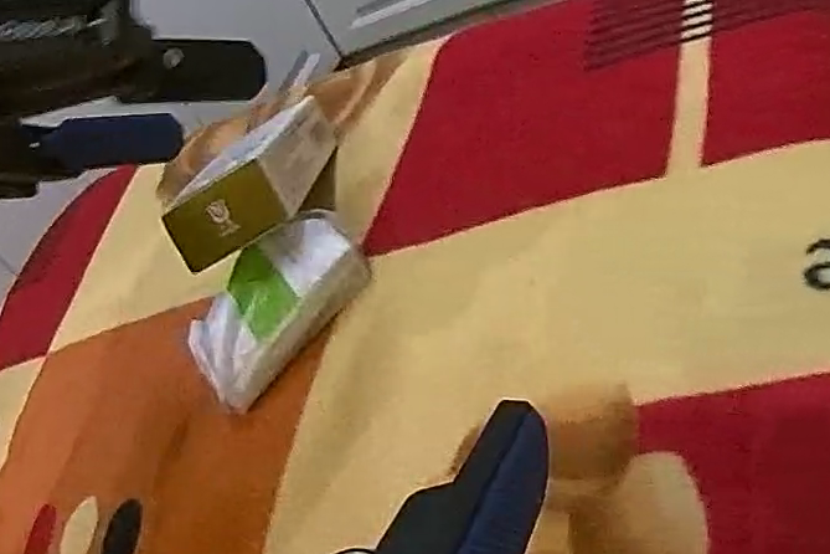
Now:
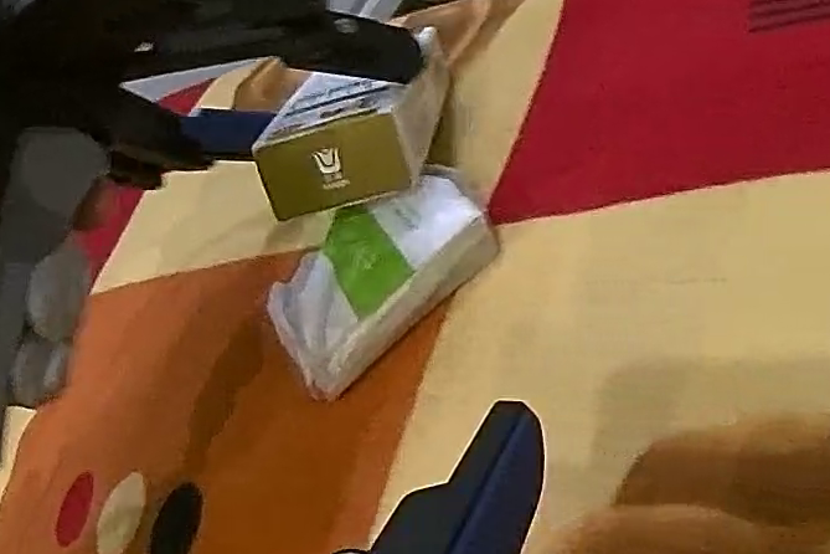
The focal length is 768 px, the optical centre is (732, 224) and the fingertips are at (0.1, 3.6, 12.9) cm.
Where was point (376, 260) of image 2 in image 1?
[270, 293]
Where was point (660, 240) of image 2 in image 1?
[495, 256]
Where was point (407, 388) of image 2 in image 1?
[299, 399]
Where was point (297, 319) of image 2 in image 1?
[210, 349]
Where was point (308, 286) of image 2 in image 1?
[218, 320]
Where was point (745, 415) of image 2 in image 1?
[551, 393]
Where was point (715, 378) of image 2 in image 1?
[530, 364]
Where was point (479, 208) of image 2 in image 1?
[351, 242]
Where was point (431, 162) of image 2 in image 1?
[308, 206]
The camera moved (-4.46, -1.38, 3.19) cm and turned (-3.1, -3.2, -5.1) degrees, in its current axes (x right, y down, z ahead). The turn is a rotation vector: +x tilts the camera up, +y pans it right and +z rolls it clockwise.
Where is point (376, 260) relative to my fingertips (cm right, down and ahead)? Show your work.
In image 1: (270, 293)
Lens distortion: too large to triangulate
Depth by eye ≈ 21.6 cm
Right of the camera ≈ -10.9 cm
Down from the camera ≈ 1.1 cm
From the fingertips = (right, down, depth) - fingertips = (-10.9, 1.1, 21.6) - (0.1, 3.6, 12.9) = (-11.0, -2.5, 8.7) cm
Between the fingers? no
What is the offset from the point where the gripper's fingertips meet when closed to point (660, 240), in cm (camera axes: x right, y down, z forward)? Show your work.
In image 1: (495, 256)
Lens distortion: too large to triangulate
Depth by eye ≈ 21.9 cm
Right of the camera = (x - centre x) × depth / focal length = (660 - 732) × 21.9 / 768 = -2.1 cm
Down from the camera = (y - centre y) × depth / focal length = (240 - 224) × 21.9 / 768 = 0.5 cm
From the fingertips = (right, down, depth) - fingertips = (-2.1, 0.5, 21.9) - (0.1, 3.6, 12.9) = (-2.2, -3.1, 9.0) cm
Between the fingers? no
